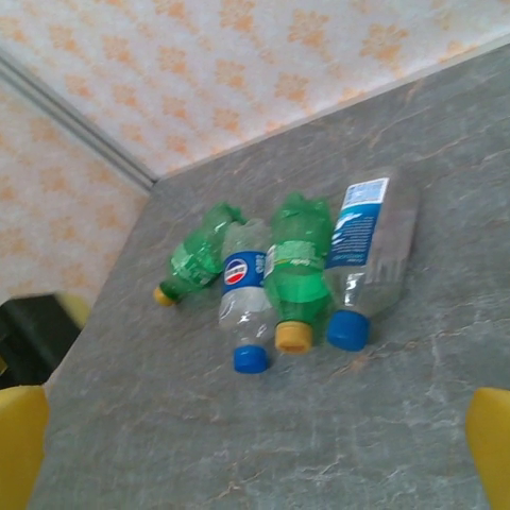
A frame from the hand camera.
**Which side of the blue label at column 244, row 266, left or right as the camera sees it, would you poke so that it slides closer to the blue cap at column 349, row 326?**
Left.

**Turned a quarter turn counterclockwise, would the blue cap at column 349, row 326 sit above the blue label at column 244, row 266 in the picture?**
Yes.

